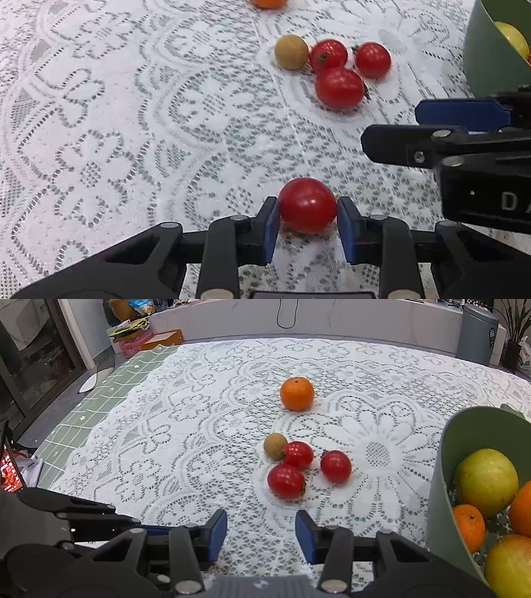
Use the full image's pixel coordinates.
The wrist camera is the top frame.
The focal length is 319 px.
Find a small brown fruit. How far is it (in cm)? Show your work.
Pixel: (291, 51)
Edge pixels: (291, 34), (291, 70)
Apparent size = 70 − 34 = 36 px
Physical size ≈ 2.8 cm
Depth = focal length × physical size ÷ apparent size = 319 × 2.8 ÷ 36 = 24.8 cm
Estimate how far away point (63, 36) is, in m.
0.218
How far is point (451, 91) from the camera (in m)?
0.276
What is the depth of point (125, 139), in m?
0.180
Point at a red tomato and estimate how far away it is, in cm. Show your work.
Pixel: (307, 204)
Edge pixels: (307, 177), (307, 234)
Apparent size = 234 − 177 = 57 px
Physical size ≈ 2.9 cm
Depth = focal length × physical size ÷ apparent size = 319 × 2.9 ÷ 57 = 16.2 cm
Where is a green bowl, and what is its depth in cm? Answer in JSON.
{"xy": [486, 44], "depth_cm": 22.6}
